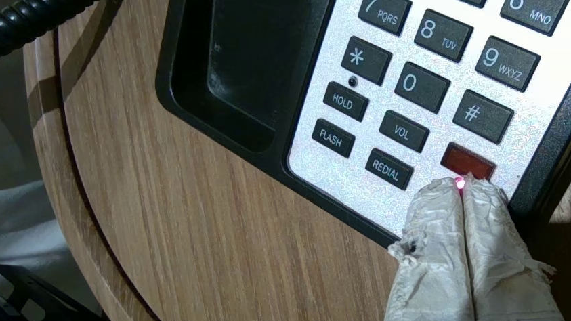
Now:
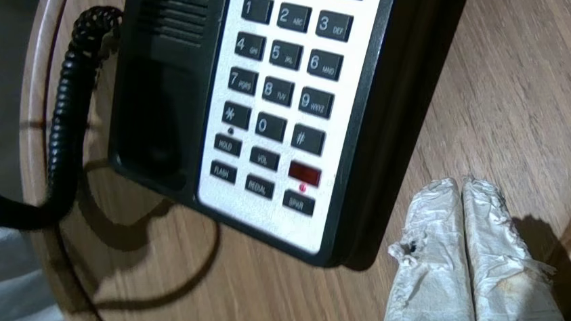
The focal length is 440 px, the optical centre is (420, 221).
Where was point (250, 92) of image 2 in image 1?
[396, 29]
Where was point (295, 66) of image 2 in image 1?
[480, 2]
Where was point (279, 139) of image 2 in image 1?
[433, 108]
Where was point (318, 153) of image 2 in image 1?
[497, 140]
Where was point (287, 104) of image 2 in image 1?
[456, 58]
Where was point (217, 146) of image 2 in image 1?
[327, 101]
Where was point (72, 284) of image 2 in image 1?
[92, 232]
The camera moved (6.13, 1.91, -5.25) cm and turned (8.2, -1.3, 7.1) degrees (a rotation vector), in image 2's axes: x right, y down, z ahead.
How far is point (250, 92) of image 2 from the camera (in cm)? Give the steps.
Match in image 1: (396, 29)
Lens distortion: small
Corrected for the turn = (396, 29) rotated by (-8.2, 1.3, -7.1) degrees = (388, 104)
Parallax in x = 388 - 250 = 138 px
Pixels from centre = 388 - 420 = -32 px
Depth = (focal length × move right - pixels from centre × move ahead) / parallax = (440 × 6.13 - (-32) × (-5.25)) / 138 = (2697.2 - 168) / 138 = 2529.2 / 138 = 18.3 cm
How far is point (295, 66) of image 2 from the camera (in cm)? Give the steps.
Match in image 1: (480, 2)
Lens distortion: small
Corrected for the turn = (480, 2) rotated by (-8.2, 1.3, -7.1) degrees = (464, 69)
Parallax in x = 464 - 295 = 169 px
Pixels from centre = 464 - 420 = 44 px
Depth = (focal length × move right - pixels from centre × move ahead) / parallax = (440 × 6.13 - 44 × (-5.25)) / 169 = (2697.2 - (-231)) / 169 = 2928.2 / 169 = 17.3 cm
